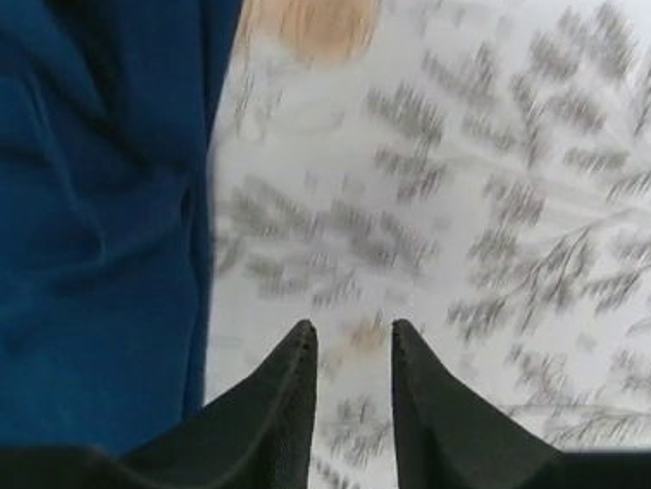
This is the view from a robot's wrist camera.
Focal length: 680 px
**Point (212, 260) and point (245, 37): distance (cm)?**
The vector from point (212, 260) to point (245, 37) has a length of 7.1cm.

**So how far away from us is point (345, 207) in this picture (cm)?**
Point (345, 207) sits 21.0cm from the camera.

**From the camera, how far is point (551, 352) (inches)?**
Point (551, 352) is at a depth of 8.2in.

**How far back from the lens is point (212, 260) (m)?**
Point (212, 260) sits 0.221m from the camera.

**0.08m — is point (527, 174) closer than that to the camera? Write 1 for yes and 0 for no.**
0

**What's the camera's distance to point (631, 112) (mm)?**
Point (631, 112) sits 190mm from the camera.

